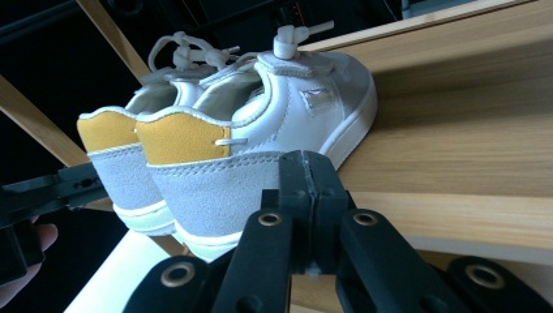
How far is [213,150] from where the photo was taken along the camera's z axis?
0.105m

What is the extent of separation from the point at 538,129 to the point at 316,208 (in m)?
0.120

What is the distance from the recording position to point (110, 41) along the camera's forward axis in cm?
33.3

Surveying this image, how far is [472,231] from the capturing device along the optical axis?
99 millimetres

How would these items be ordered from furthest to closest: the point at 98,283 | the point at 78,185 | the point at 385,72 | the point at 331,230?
the point at 98,283, the point at 385,72, the point at 78,185, the point at 331,230

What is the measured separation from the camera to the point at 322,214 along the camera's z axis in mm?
76

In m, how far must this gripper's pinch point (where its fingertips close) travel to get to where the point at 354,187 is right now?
0.042

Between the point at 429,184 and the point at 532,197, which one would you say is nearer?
the point at 532,197

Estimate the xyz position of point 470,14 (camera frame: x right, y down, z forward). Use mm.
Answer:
(155, -114, 224)

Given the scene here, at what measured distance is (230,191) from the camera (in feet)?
0.363

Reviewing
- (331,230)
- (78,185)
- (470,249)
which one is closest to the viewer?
(331,230)

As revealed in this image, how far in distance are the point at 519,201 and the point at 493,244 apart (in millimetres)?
20

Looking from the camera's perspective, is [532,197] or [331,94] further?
[331,94]

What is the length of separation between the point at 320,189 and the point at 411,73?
0.159m

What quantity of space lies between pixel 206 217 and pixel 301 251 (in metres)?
0.053

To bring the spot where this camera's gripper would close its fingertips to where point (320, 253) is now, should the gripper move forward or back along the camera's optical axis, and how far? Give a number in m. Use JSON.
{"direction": "back", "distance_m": 0.033}

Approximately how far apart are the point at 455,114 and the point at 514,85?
0.113 ft

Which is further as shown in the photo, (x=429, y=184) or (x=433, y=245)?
(x=429, y=184)

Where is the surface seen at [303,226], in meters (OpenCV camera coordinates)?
(0.008, 0.019, 0.077)

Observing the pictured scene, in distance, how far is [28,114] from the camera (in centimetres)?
26.2

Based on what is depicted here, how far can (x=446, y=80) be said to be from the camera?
17.7cm

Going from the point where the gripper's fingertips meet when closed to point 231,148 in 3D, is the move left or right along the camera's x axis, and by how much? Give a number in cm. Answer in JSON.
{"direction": "left", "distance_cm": 2.5}

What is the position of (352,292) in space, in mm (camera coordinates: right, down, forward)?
(20, 35, 73)

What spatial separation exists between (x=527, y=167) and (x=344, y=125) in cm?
7.7

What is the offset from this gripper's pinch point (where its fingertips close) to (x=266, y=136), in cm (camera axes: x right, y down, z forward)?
(-1.2, -1.7, 0.0)

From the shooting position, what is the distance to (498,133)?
132 mm

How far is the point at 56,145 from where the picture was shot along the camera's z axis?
0.913 feet
